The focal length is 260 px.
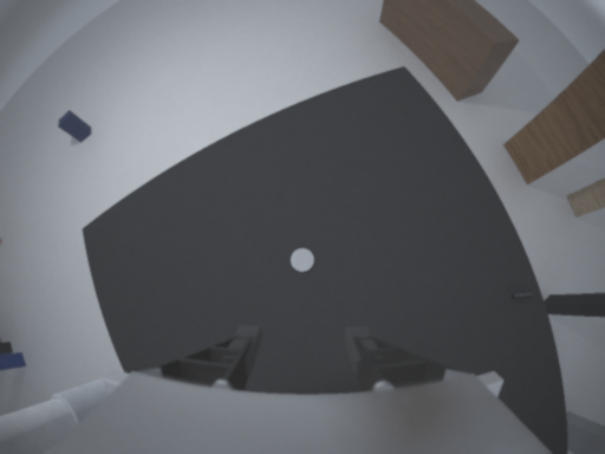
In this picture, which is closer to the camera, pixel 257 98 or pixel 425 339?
pixel 425 339

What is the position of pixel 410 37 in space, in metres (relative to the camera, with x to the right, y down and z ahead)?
(0.723, -1.267, 1.342)

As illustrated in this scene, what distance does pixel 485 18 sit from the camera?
2.817 feet

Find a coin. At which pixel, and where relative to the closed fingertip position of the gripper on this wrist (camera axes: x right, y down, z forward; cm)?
(301,259), offset (-0.1, -0.9, 18.6)

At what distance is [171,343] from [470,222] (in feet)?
1.33

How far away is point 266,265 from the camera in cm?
29.4

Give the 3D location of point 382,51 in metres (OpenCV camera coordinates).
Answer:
(0.532, -1.171, 1.437)

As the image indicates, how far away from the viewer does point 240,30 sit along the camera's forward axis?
1.56 m

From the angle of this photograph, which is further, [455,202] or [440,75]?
[440,75]

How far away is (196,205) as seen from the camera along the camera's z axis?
0.32 metres

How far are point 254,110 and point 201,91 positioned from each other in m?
0.43

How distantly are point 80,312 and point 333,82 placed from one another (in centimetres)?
211.4

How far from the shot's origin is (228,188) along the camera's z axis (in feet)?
1.04

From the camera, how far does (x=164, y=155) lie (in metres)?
1.35

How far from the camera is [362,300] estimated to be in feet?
0.92

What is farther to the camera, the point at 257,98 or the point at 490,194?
the point at 257,98

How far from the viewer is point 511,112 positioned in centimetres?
130.4

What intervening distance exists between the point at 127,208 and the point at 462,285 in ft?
1.51
